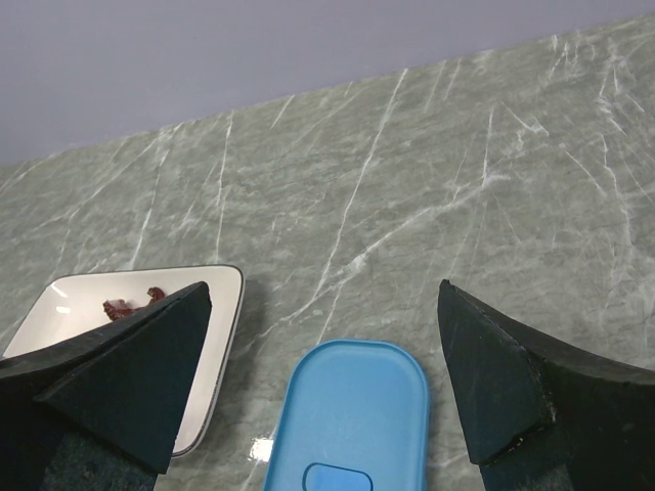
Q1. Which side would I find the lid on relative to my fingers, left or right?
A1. Looks like right.

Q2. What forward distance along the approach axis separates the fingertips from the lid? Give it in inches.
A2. Roughly 0.3 in.

